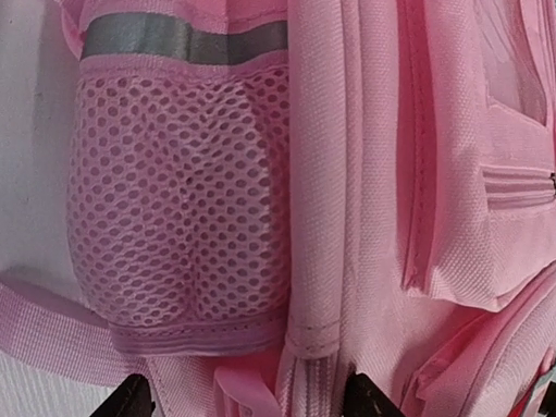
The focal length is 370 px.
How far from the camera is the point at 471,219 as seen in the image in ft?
0.327

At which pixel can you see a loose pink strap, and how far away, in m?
[12,319], 0.108 m

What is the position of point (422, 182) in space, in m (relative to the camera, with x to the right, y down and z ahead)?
(0.042, -0.007, 0.103)

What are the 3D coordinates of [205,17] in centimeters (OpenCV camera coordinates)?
(-1.7, -4.6, 8.1)

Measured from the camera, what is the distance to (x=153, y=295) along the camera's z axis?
3.22 inches

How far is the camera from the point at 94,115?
0.240 feet

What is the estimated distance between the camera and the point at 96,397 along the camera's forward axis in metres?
0.134

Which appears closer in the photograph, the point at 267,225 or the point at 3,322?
the point at 267,225

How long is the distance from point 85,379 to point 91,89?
114 millimetres

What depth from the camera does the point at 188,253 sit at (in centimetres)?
8.4

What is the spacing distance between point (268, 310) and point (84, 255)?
45mm

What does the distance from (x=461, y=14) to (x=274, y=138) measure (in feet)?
0.247

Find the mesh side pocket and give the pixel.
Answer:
(175, 198)

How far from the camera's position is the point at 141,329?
0.083 m

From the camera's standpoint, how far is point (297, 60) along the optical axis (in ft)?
0.249

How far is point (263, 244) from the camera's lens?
0.267 ft

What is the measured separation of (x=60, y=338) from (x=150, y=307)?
0.068m

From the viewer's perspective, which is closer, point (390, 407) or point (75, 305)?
point (390, 407)
